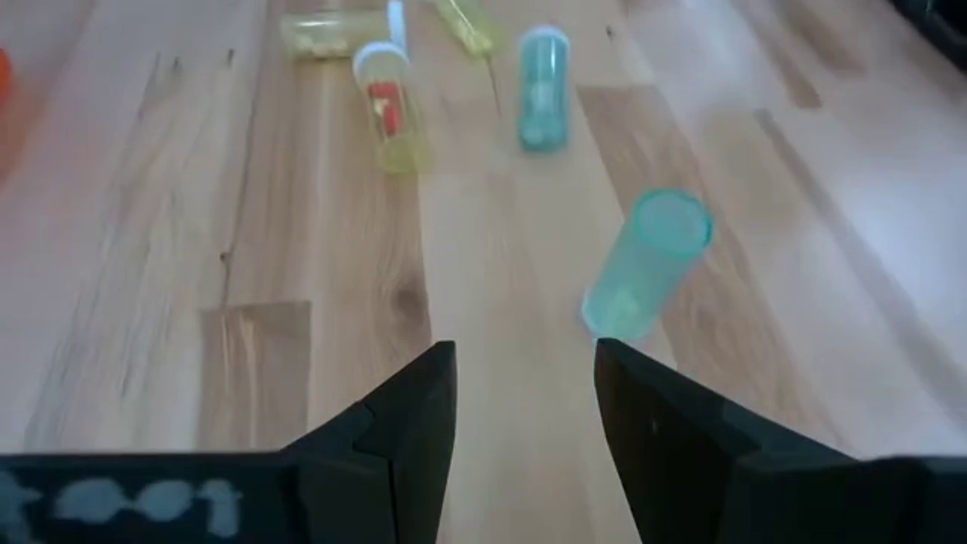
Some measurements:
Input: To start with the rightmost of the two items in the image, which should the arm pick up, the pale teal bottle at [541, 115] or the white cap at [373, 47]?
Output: the pale teal bottle
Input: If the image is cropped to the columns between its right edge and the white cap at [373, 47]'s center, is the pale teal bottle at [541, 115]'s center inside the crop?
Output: yes
